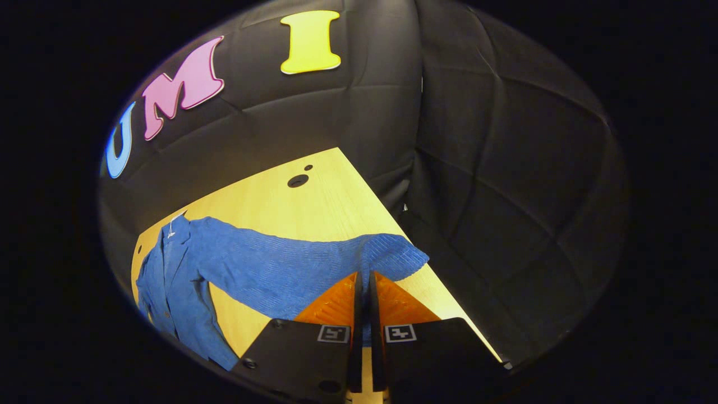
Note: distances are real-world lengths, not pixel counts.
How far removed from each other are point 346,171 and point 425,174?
358 mm

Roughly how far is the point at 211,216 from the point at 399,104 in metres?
0.680

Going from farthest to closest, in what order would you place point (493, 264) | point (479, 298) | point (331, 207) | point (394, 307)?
point (479, 298) > point (493, 264) > point (331, 207) > point (394, 307)

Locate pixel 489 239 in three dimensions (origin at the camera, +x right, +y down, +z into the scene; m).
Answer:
(0.418, 0.122, 0.470)

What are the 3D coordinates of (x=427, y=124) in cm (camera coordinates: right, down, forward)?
(22.6, -31.5, 52.6)

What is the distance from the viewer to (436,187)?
61.9 cm

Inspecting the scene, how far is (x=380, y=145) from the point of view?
0.587 m

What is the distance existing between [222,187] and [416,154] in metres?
0.716

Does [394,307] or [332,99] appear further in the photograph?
[332,99]

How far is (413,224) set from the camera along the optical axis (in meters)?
0.838

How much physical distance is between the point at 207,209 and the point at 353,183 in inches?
17.54

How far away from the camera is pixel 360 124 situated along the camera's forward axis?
516mm

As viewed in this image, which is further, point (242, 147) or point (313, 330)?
point (242, 147)

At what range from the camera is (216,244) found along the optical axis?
0.255m

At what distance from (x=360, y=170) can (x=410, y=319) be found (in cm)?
59.8

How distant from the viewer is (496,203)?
1.368 ft

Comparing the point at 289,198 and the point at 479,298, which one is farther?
the point at 479,298

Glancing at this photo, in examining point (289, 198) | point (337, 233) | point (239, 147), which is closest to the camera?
point (337, 233)

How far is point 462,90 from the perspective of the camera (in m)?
0.343

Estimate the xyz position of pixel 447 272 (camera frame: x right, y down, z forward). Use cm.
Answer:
(40.1, 34.6, 71.6)

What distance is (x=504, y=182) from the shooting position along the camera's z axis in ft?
1.214

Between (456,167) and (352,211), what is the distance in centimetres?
40.0

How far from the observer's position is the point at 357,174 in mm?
407
